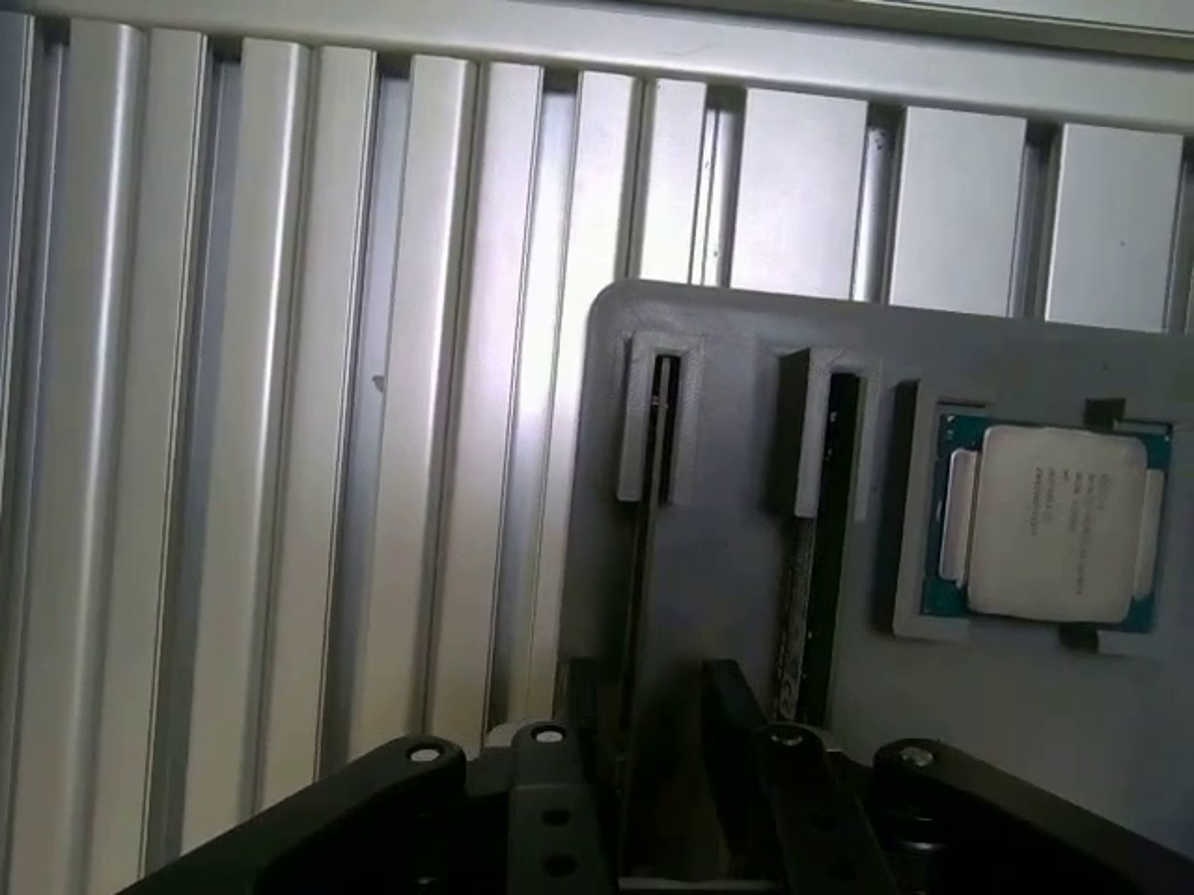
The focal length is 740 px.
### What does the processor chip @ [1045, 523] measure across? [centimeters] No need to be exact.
Looks like 4 cm.

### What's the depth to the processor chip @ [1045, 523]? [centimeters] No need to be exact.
Maybe 16 cm.

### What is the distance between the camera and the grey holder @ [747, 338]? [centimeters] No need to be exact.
The grey holder @ [747, 338] sits about 17 cm away.

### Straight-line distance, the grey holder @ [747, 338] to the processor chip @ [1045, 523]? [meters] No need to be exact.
Around 0.08 m, point to point.

